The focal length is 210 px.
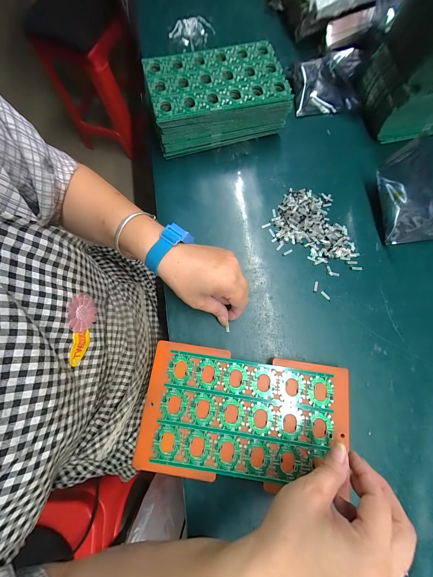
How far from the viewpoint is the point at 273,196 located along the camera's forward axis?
348mm

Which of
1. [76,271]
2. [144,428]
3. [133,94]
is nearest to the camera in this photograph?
[76,271]

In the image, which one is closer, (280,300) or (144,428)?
(144,428)

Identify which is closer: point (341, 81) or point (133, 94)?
point (341, 81)

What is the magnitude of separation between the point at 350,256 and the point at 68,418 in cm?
39.8

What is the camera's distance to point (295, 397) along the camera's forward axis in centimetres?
25.7

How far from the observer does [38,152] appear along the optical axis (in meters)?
0.22

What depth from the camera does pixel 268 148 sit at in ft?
1.26

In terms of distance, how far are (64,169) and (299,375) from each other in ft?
1.29

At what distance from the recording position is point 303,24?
1.473 feet

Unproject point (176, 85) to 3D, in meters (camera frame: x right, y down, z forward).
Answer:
(-0.059, -0.299, 0.316)

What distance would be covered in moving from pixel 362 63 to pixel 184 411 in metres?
0.66

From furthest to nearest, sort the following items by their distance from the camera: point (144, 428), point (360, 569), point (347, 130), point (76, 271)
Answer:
point (347, 130)
point (144, 428)
point (76, 271)
point (360, 569)

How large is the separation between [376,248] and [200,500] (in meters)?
0.42

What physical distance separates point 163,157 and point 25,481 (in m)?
0.42

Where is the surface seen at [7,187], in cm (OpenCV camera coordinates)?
(-15.6, -7.5, 16.0)

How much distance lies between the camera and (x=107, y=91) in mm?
1035

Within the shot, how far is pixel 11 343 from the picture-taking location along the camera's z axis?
0.509ft

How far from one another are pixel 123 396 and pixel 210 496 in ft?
0.54

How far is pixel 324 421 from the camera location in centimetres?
25.1

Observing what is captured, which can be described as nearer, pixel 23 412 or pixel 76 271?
pixel 23 412

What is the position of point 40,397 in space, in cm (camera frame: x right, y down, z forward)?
(-13.8, 8.5, 16.8)

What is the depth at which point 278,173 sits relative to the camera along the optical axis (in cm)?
36.8
